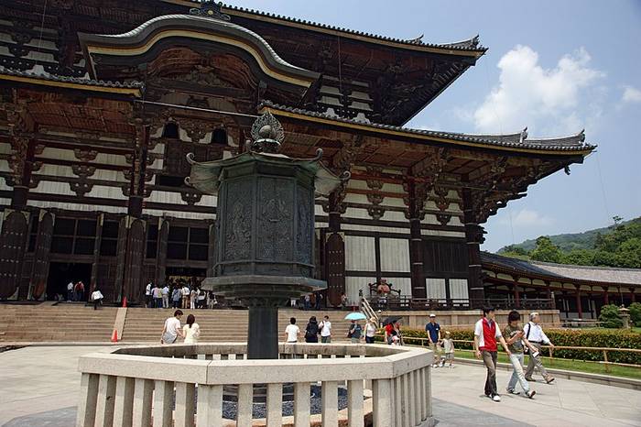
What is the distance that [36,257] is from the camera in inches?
658

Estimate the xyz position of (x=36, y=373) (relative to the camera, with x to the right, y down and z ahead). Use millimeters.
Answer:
(-5495, 3088, 8789)

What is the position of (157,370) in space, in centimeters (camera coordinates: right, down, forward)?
(-135, 130, 377)

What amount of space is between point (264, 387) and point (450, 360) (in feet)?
25.0

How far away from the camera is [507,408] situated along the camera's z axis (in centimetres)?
617

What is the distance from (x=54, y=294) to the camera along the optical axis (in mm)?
20391

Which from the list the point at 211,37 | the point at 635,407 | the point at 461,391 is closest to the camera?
the point at 635,407

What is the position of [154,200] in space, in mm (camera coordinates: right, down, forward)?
(-6898, -551, 18875)

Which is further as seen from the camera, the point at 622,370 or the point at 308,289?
the point at 622,370

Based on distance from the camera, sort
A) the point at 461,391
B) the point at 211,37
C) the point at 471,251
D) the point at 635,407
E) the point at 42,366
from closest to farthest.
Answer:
1. the point at 635,407
2. the point at 461,391
3. the point at 42,366
4. the point at 211,37
5. the point at 471,251

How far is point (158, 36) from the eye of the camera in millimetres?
17172

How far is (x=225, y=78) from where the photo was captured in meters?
19.9

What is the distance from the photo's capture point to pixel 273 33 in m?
20.8

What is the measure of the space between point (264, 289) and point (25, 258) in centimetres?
1517

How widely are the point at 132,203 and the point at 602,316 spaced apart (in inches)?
1054

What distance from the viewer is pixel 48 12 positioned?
1869cm

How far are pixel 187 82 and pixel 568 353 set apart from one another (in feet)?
55.3

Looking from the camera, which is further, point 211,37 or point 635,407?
point 211,37

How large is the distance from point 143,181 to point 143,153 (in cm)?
114

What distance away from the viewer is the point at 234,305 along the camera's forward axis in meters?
18.4

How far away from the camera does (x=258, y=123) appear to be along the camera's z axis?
6238mm

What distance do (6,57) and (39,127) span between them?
349 cm

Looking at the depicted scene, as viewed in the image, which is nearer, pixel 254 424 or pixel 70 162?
pixel 254 424
